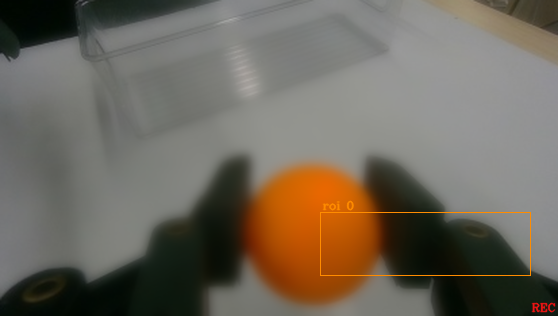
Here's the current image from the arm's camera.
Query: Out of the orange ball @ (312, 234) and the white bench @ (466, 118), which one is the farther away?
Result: white bench
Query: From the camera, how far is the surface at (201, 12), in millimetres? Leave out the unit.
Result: 275
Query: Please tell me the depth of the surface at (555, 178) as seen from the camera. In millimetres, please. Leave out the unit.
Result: 192
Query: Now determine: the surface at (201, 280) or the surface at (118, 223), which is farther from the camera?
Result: surface at (118, 223)
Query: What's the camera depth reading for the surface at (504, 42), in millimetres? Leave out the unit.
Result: 296
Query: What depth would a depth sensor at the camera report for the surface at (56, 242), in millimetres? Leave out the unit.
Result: 181
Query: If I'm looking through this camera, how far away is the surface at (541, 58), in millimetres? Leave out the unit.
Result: 275
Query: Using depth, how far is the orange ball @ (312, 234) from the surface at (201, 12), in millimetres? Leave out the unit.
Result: 274
